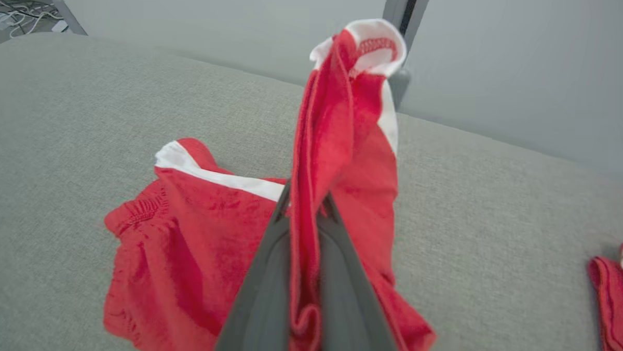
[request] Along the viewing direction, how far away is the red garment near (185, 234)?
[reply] 15.1 cm
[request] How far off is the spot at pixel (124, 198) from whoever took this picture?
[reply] 21.0 cm
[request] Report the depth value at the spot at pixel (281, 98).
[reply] 29.9 cm
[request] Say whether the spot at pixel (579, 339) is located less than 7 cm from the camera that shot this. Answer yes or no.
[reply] no
